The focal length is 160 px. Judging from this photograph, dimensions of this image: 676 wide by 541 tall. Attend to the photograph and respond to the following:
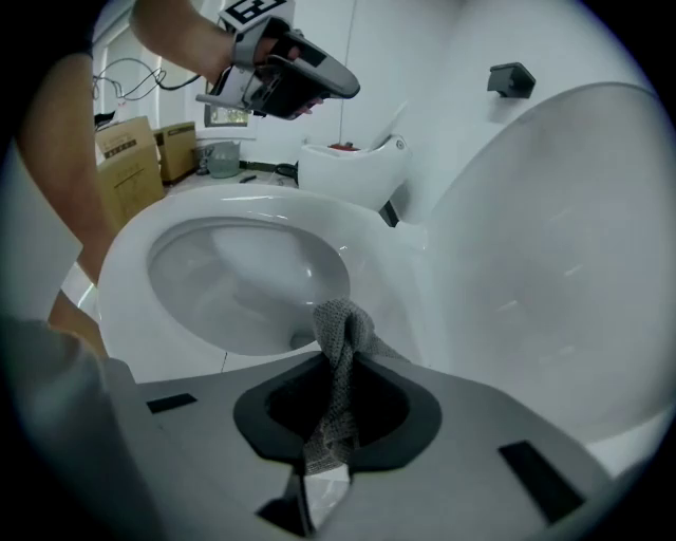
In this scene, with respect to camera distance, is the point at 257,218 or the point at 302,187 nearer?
the point at 257,218

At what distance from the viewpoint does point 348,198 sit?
0.961 metres

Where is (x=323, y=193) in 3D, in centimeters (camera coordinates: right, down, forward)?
(-11.3, -50.4, 97.0)

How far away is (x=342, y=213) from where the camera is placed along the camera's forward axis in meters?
0.281

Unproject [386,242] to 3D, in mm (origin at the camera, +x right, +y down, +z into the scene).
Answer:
(75, -50, 261)

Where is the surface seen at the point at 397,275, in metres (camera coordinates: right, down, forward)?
(0.084, 0.005, 0.233)

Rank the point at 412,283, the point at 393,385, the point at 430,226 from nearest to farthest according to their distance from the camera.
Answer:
the point at 393,385 < the point at 412,283 < the point at 430,226

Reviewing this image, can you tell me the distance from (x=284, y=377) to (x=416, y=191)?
1.307 meters

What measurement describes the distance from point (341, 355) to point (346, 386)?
0.065 ft

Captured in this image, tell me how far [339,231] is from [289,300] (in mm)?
210

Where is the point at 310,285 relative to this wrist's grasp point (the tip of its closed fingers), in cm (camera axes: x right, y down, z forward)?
(-6.4, -2.2, 25.4)

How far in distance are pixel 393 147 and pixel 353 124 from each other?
0.990 meters

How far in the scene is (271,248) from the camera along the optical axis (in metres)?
0.328

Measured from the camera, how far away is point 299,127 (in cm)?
131.4

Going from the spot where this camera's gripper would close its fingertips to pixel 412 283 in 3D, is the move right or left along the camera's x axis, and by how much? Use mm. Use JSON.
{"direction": "right", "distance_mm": 115}

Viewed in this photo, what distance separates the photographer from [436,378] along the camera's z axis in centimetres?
6.1

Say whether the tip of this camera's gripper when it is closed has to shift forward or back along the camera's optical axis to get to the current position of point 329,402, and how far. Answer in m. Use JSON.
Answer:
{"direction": "back", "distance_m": 0.021}

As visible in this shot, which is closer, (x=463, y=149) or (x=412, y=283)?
(x=412, y=283)

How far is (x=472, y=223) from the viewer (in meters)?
0.208

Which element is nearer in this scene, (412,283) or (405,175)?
(412,283)

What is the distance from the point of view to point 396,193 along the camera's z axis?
1.385m

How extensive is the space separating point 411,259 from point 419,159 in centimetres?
126.6

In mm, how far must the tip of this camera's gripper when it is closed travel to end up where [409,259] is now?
205

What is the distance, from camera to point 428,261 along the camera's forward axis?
269mm

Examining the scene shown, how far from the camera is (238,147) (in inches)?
51.43

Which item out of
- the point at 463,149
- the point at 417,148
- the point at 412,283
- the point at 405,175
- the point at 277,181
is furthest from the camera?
the point at 277,181
